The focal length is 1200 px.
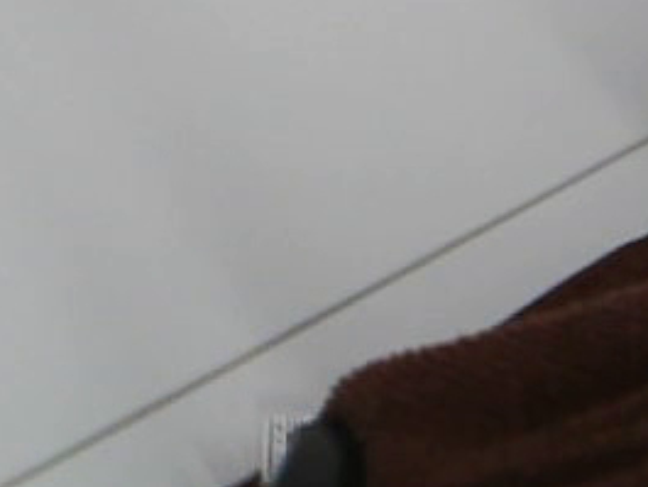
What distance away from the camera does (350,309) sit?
0.552 metres

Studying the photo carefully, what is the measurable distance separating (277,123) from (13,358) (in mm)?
164

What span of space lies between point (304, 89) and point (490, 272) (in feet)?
0.426

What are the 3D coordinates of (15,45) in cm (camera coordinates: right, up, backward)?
(-15.6, 10.1, -61.4)

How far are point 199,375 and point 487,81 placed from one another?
0.657 ft

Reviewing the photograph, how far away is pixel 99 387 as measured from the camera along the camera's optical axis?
534 millimetres

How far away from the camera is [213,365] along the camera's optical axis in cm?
53.5

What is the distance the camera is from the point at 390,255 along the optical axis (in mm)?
553

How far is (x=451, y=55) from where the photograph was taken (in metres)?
0.596

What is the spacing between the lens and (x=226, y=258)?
0.558 m

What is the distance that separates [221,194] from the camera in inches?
22.48

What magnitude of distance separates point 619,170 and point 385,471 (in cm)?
49.1

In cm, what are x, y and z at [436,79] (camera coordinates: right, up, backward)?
(5.6, 8.1, -59.2)

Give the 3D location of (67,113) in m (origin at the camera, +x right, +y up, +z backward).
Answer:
(-0.126, 0.064, -0.596)

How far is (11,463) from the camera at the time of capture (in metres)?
0.522

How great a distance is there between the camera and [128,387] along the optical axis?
53.3 cm

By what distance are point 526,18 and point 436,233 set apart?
0.425ft

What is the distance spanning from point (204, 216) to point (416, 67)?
130 millimetres
